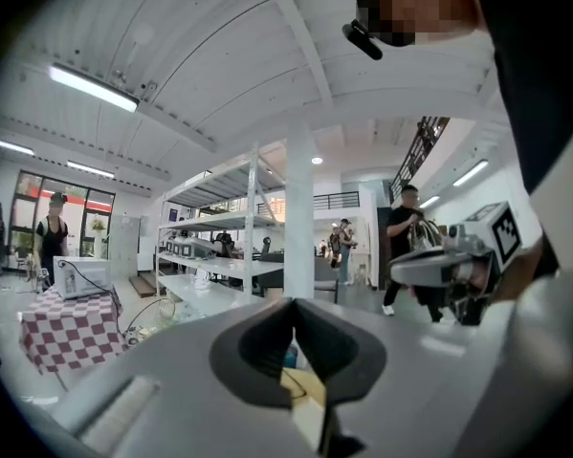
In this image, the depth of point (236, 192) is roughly 5.7 feet.
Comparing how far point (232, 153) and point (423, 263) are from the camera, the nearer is point (423, 263).
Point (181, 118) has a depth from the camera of 4.8 feet.
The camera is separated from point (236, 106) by 4.8 feet.
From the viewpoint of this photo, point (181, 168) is 9.1 feet away.
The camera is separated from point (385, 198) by 22.4 feet.
